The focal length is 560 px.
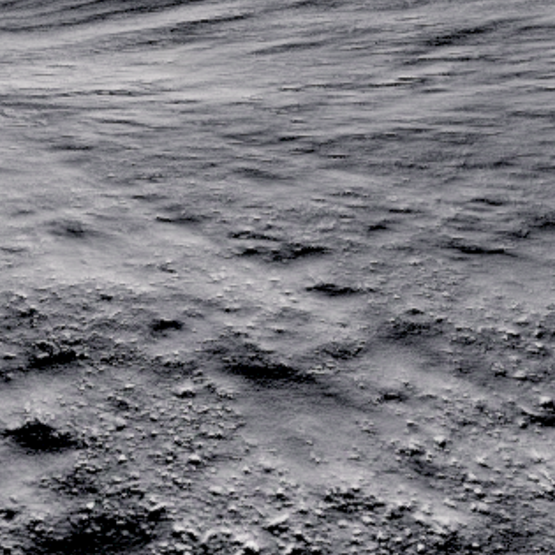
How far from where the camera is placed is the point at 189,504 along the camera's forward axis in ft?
16.0

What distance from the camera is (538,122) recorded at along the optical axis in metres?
14.3

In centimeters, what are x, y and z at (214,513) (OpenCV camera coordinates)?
(-55, 182, 484)

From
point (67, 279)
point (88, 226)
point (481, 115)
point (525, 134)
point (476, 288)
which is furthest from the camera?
point (481, 115)

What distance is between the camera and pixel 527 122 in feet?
47.0

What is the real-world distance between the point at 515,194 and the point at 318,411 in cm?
668

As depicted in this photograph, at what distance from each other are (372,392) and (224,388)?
4.93 ft

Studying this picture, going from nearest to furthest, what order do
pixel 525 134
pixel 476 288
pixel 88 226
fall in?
pixel 476 288, pixel 88 226, pixel 525 134

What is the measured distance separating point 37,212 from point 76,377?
442cm

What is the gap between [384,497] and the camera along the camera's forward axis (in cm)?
520

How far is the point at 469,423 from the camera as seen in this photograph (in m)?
6.04

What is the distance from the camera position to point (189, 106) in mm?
16882

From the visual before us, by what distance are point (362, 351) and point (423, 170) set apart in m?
6.09

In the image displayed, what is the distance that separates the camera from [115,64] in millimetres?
26843

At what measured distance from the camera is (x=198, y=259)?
27.2 ft

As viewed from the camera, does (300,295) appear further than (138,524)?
Yes

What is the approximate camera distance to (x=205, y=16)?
44.7 m

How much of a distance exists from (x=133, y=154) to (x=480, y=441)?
9334 mm

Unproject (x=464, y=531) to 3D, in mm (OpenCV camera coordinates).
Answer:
(1357, 1867, 5036)

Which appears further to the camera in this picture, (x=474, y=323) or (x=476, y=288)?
(x=476, y=288)

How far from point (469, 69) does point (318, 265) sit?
575 inches

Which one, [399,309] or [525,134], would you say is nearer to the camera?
[399,309]

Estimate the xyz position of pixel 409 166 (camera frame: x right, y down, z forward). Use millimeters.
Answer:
(2635, -2338, 11924)
